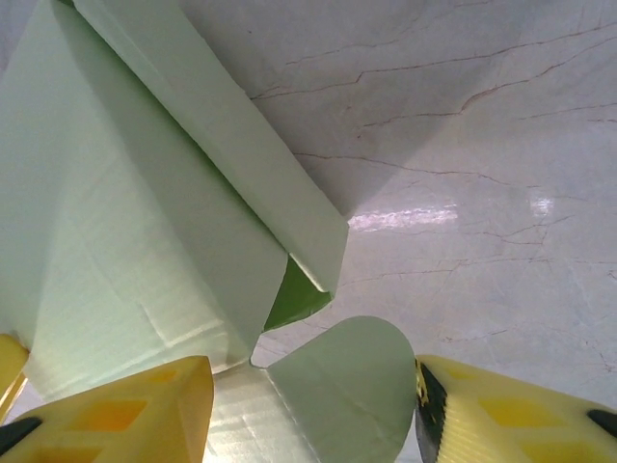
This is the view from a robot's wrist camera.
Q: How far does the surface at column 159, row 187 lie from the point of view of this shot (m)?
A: 0.096 m.
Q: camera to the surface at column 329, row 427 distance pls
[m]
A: 0.087 m.
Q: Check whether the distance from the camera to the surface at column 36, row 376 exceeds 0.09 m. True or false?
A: True.
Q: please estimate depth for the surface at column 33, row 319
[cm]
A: 14.4 cm.
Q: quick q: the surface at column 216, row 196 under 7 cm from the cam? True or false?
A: False.
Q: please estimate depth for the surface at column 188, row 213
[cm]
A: 9.8 cm.
